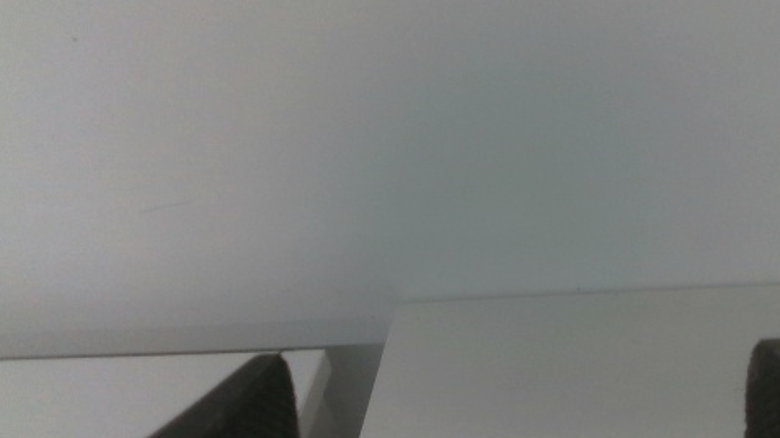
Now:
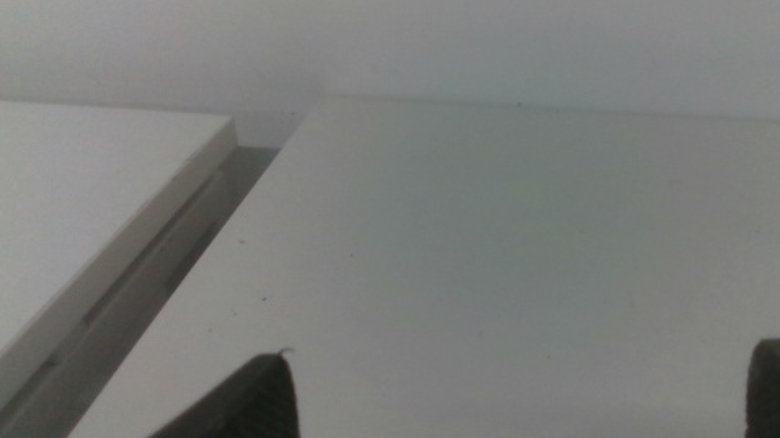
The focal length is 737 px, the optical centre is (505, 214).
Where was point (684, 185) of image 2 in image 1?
hidden
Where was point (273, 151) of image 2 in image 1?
[371, 349]
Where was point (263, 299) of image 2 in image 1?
out of view
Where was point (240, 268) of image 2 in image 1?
out of view
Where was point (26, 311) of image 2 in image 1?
out of view
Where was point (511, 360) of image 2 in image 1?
out of view
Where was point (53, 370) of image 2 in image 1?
out of view
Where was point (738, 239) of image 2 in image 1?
out of view
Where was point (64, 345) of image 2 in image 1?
out of view
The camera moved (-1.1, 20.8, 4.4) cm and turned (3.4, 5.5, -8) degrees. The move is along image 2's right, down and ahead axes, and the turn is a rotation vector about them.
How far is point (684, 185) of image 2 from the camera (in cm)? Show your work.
In image 1: hidden, so can't triangulate
Estimated depth ≈ 50.9 cm
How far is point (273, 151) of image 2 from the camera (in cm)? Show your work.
In image 1: (371, 349)
Lens distortion: small
Corrected for the turn = (371, 349) rotated by (-3.4, -5.5, 8) degrees = (273, 373)
Shift in y = 373 - 151 = 222 px
Pixels from centre = 373 - 214 = 159 px
Depth = (focal length * move down - pixels from centre * move ahead) / shift = (737 * 20.8 - 159 * 4.4) / 222 = (15329.6 - 699.6) / 222 = 14630 / 222 = 65.9 cm
